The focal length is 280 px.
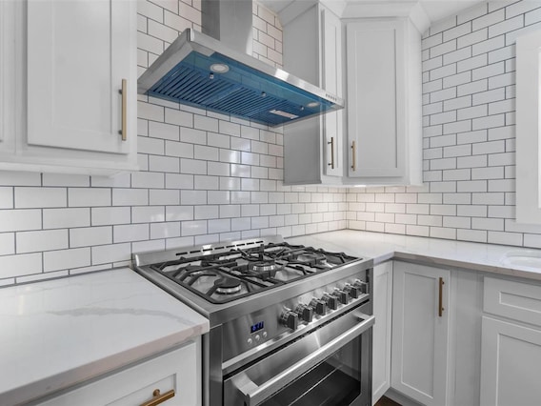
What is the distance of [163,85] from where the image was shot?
126 centimetres

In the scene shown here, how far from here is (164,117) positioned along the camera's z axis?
1.42 m

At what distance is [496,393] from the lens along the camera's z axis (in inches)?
55.7

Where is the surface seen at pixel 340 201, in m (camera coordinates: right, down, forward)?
(0.65, -0.01, 2.65)

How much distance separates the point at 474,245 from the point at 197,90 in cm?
202

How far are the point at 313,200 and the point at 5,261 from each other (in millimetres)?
1904

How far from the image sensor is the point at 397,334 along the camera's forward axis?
171 cm

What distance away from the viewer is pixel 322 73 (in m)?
1.80

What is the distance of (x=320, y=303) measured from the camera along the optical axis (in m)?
1.12

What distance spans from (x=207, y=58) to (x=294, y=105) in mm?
636

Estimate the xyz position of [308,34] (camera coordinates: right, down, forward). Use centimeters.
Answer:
(25, -113, 188)

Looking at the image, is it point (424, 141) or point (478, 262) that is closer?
point (478, 262)

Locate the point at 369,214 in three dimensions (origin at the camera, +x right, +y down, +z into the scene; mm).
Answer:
(891, 108, 2578)

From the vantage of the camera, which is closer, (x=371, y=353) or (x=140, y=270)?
(x=140, y=270)

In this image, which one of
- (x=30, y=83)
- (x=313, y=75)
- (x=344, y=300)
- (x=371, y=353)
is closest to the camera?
(x=30, y=83)

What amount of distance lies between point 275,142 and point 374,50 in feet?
3.00

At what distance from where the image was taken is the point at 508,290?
1.37 meters

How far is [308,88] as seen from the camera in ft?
4.45

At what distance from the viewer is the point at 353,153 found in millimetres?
1948

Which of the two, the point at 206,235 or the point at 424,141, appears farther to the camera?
the point at 424,141

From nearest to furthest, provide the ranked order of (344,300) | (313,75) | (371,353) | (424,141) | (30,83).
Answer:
(30,83) → (344,300) → (371,353) → (313,75) → (424,141)

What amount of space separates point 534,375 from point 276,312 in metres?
1.28

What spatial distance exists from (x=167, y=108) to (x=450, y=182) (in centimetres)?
203
